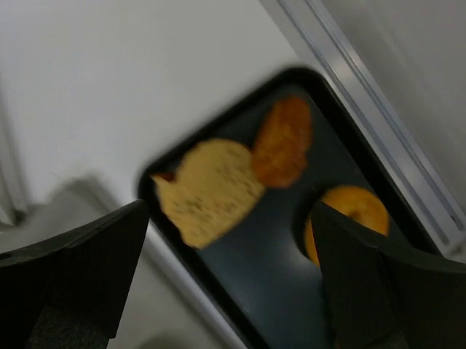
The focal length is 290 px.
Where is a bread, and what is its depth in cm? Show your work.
Pixel: (215, 189)
Endpoints: (169, 218), (251, 160)
Apparent size = sqrt((251 - 169)^2 + (218 - 160)^2) = 100 px
True size ≈ 10.6 cm
Depth = focal length * true size / apparent size = 290 * 10.6 / 100 = 30.7 cm
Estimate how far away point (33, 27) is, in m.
0.305
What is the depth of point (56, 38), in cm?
30.7
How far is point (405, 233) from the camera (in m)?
0.352
